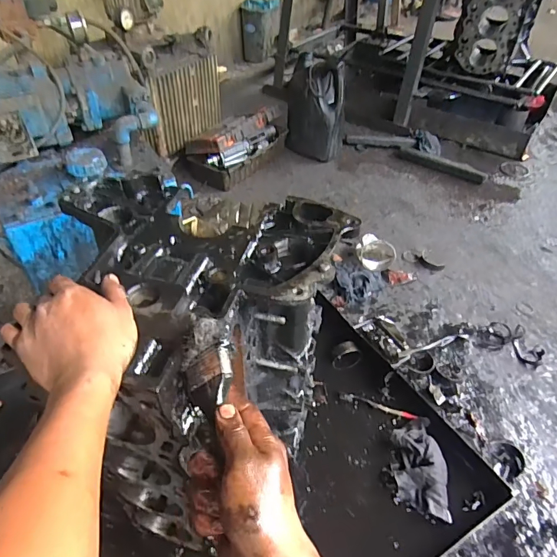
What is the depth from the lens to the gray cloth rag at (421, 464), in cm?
78.9
